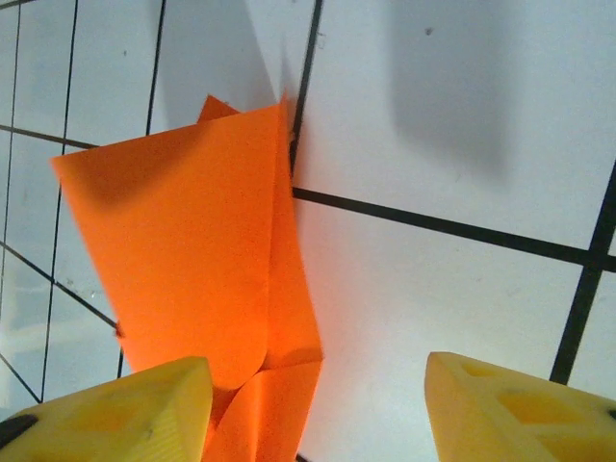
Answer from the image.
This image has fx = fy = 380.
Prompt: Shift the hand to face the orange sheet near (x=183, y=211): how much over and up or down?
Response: Left 4.3 centimeters, up 2.4 centimeters

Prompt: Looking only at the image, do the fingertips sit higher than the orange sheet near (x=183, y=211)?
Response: No

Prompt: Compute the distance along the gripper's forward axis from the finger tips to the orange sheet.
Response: 4.6 centimeters

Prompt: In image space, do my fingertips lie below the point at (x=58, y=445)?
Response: No

